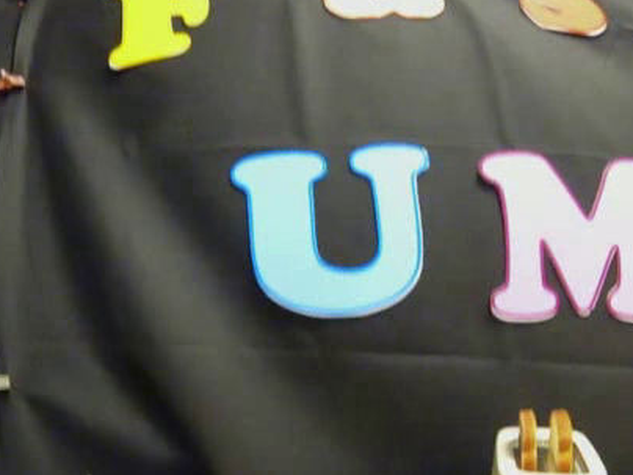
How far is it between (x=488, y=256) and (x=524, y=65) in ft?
1.455

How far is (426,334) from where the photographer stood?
0.807 meters

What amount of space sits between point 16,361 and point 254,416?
0.504 metres

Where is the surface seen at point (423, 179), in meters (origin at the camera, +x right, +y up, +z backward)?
(0.189, 0.121, -0.866)

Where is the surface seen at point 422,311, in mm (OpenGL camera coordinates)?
(178, -130, -816)

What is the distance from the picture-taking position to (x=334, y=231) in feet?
2.840

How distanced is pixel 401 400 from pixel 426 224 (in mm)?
334

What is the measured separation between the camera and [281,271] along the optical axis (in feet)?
2.812

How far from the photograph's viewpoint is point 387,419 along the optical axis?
0.784 metres

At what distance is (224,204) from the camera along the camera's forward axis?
89.2 centimetres

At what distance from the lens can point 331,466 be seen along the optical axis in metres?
0.776

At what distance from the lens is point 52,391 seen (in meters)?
0.838

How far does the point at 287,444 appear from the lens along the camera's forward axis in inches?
31.07

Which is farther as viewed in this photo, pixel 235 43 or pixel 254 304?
pixel 235 43

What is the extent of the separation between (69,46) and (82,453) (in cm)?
104.8

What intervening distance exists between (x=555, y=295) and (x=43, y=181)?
40.01 inches

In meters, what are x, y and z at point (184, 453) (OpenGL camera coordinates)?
(-0.234, -0.445, -0.809)

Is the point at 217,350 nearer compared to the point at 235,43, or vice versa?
the point at 217,350

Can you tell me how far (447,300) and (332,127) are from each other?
391mm

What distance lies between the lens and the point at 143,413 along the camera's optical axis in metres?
0.832

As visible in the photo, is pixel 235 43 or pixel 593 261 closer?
pixel 593 261
